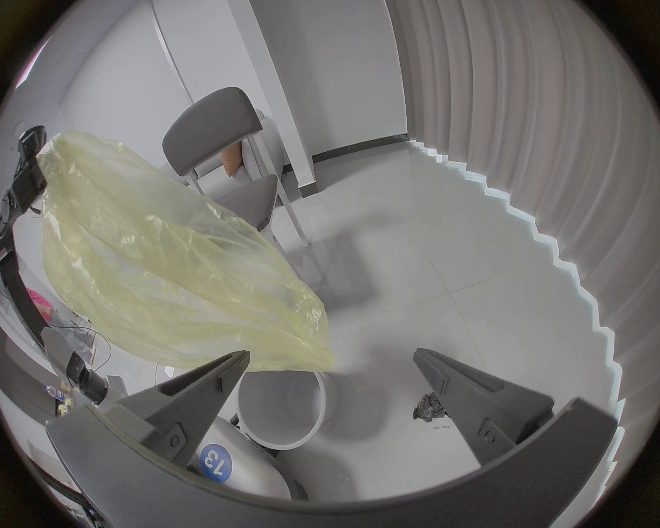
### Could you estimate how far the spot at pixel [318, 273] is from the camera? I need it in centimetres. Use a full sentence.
The depth at the spot at pixel [318, 273] is 82.2 cm.

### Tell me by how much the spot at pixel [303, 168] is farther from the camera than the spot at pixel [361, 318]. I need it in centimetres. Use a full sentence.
With the spot at pixel [361, 318] set to zero depth, the spot at pixel [303, 168] sits at 56.0 cm.

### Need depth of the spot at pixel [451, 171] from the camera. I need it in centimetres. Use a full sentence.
The image puts the spot at pixel [451, 171] at a depth of 112.4 cm.

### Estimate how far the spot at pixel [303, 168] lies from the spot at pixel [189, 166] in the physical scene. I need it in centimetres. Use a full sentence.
Going straight from the spot at pixel [189, 166] to the spot at pixel [303, 168] covers 81.9 cm.

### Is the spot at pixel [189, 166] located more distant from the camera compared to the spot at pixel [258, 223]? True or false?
True.

